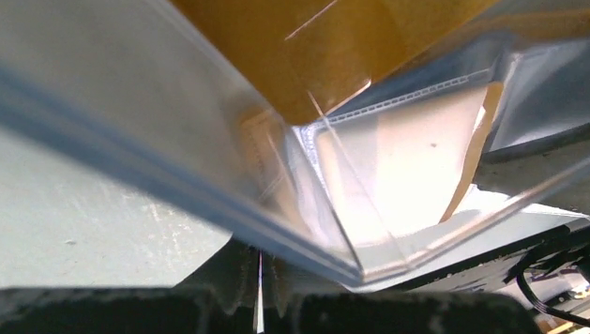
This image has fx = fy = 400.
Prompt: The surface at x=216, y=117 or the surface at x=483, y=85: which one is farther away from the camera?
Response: The surface at x=483, y=85

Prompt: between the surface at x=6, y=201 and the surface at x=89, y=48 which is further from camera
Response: The surface at x=6, y=201

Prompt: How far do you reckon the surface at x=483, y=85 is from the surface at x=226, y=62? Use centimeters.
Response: 7.7 cm

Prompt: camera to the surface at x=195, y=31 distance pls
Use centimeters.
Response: 8.2 cm

